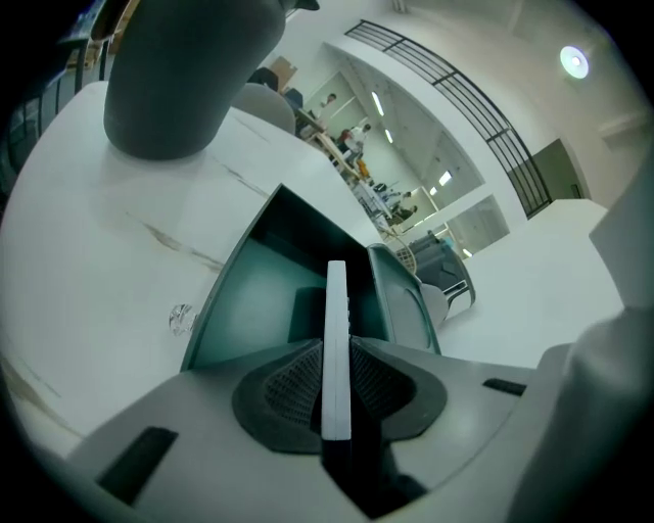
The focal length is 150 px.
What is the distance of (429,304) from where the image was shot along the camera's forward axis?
1091 millimetres

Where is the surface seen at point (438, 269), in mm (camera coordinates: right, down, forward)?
(919, 64, 1179)

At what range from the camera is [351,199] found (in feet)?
1.628

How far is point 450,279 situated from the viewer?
1133mm

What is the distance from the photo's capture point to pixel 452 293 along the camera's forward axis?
3.751 feet

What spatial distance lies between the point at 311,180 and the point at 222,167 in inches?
8.30

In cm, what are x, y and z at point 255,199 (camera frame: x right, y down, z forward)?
(-9.5, -7.8, 17.4)

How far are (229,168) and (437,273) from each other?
1.480 metres

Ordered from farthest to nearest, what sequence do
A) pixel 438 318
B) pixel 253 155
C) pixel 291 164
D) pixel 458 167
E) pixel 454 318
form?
pixel 458 167, pixel 454 318, pixel 438 318, pixel 291 164, pixel 253 155

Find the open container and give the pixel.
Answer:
[240, 305]

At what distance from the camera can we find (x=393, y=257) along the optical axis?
0.198 metres

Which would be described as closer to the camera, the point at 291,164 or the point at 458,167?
the point at 291,164

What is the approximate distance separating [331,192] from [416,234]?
2.814 metres

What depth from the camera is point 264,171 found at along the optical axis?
0.695ft

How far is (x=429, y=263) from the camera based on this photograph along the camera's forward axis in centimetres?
124.0

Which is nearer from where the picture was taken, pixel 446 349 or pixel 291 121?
pixel 291 121

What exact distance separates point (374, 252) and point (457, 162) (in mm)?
4079

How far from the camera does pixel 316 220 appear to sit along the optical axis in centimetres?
15.9
